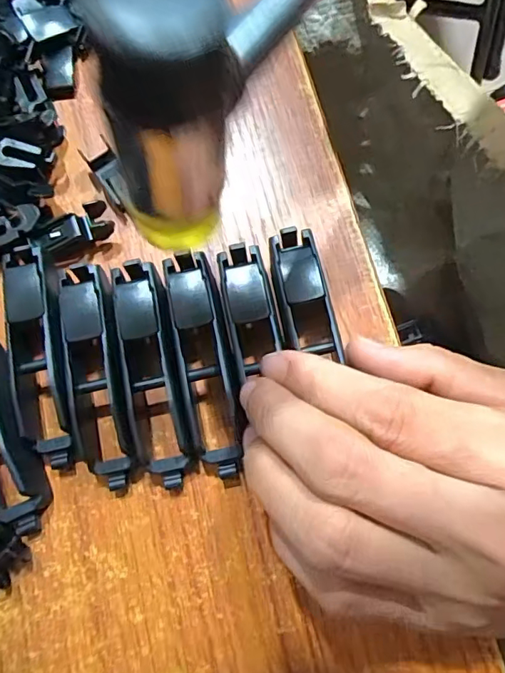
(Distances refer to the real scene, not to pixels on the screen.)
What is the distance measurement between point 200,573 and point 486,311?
0.30m

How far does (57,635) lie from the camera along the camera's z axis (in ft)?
0.54

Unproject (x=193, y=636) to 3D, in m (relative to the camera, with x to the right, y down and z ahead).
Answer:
(-0.019, 0.095, 0.162)

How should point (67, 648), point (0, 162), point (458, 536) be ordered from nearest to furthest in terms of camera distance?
point (458, 536)
point (67, 648)
point (0, 162)

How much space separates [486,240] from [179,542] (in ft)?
0.93

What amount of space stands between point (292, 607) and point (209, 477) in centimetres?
4.8

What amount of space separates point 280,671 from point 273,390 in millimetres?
90

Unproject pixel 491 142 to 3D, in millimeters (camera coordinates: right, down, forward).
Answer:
(127, -103, 274)

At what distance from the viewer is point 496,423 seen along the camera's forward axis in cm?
12.2

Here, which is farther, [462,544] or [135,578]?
[135,578]

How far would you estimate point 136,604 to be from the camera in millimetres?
166

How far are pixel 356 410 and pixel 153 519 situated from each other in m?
0.08

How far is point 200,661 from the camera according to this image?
0.16m

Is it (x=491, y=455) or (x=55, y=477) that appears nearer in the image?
(x=491, y=455)

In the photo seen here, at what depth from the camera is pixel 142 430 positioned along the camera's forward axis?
0.18 m

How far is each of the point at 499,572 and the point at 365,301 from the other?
95 mm

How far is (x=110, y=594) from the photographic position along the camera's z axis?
16.7 cm

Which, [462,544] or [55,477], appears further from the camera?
[55,477]

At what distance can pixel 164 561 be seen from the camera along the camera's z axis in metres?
0.17

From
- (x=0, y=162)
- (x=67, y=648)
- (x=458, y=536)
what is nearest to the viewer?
(x=458, y=536)

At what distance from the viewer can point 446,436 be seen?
0.12 metres

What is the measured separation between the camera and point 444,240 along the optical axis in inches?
17.82

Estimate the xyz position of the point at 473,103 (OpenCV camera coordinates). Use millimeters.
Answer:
(122, -129, 285)
